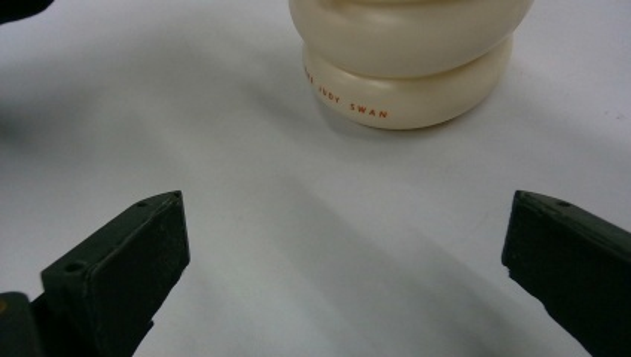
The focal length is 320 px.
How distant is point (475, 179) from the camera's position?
0.142 m

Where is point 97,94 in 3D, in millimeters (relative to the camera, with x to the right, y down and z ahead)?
(-152, -58, 224)

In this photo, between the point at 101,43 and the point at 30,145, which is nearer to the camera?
the point at 30,145

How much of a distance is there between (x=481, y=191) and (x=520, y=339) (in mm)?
58

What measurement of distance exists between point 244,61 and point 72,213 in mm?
134

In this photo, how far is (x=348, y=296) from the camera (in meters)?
0.125

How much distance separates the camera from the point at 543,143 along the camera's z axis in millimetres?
145

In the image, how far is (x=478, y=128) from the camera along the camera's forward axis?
0.509 ft

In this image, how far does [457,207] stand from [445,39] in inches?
2.64

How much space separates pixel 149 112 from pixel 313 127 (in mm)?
109

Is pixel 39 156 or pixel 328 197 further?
pixel 39 156

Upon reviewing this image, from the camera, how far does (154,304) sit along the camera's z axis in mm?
73

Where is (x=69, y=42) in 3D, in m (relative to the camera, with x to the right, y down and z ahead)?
(-0.207, -0.115, 0.270)

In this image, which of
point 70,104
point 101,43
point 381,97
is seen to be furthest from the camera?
point 101,43

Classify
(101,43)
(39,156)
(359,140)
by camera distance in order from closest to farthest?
(359,140), (39,156), (101,43)

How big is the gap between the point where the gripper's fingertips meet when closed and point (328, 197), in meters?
0.038

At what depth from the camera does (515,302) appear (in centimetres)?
11.4

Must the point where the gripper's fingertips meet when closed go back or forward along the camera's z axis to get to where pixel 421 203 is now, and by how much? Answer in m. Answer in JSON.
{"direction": "forward", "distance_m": 0.028}

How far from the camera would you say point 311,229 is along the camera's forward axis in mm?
143

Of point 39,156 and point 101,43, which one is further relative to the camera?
point 101,43

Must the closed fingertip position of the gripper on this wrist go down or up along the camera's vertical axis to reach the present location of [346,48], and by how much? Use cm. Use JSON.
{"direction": "up", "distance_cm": 5.6}

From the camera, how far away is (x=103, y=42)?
261 mm

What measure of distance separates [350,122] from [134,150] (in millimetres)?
126

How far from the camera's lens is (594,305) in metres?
0.065

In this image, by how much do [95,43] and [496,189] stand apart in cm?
30.6

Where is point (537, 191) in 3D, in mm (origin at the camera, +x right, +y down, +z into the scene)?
(93, 5, 134)

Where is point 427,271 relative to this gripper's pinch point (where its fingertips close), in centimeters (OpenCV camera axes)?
(3.5, 3.0, 1.3)
